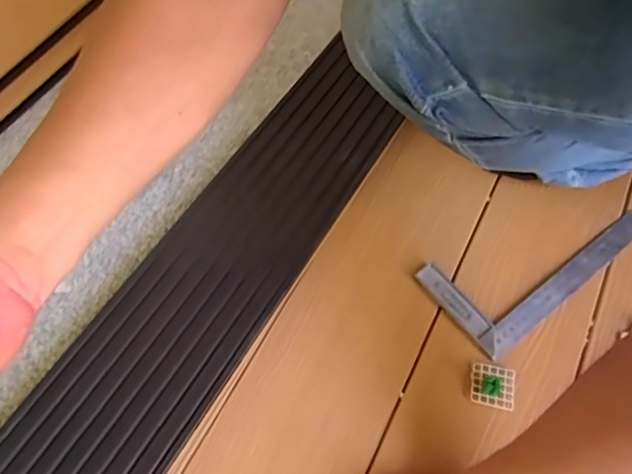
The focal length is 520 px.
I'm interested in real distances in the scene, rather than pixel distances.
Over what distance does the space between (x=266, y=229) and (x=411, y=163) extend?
0.220m

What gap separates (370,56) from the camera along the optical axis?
0.363 m

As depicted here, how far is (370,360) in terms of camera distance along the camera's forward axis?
54.7 centimetres

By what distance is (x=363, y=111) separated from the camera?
0.692m

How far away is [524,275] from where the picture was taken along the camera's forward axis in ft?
1.988

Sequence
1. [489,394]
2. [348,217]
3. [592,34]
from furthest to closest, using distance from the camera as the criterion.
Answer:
[348,217]
[489,394]
[592,34]

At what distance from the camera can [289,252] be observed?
1.906 feet

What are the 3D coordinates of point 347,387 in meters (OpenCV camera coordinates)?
(0.032, 0.153, 0.528)

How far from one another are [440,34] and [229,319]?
1.118 feet

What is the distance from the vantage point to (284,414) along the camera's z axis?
0.513 m

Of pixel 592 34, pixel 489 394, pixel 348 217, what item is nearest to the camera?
pixel 592 34

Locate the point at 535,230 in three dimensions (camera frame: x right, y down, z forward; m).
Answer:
(0.269, -0.008, 0.642)

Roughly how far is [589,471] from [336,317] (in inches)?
10.97

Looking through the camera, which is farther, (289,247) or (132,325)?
(289,247)

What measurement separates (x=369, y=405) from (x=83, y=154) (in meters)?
0.359

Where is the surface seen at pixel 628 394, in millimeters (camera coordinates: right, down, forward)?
(188, 95, 316)

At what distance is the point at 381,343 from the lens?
0.559 m

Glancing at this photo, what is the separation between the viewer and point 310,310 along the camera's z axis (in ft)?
1.873

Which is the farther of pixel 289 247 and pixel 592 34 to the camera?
pixel 289 247

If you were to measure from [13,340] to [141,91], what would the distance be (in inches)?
6.77

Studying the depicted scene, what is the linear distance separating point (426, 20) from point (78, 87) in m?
0.223

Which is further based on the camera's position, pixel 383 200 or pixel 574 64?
pixel 383 200

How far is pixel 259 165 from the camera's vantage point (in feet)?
2.070
